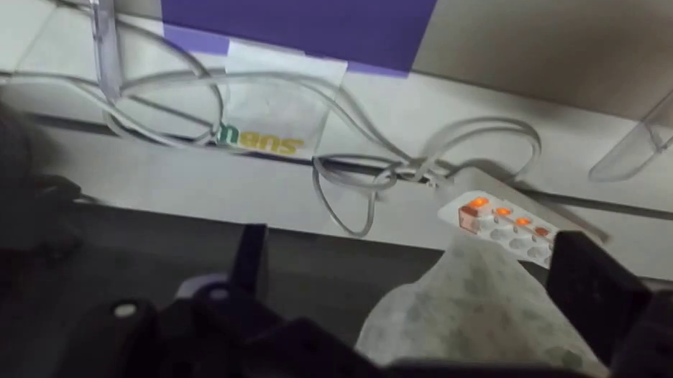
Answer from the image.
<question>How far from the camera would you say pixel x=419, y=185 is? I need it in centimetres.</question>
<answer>~72.8 centimetres</answer>
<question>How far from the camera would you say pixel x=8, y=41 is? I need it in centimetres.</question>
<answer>~53.3 centimetres</answer>
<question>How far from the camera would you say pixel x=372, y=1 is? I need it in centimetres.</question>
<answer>~51.2 centimetres</answer>
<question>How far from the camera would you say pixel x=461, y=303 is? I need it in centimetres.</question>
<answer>~39.3 centimetres</answer>
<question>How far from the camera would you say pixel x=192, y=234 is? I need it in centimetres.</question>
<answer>~77.2 centimetres</answer>
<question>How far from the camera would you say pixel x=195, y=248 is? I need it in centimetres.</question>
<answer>~76.2 centimetres</answer>
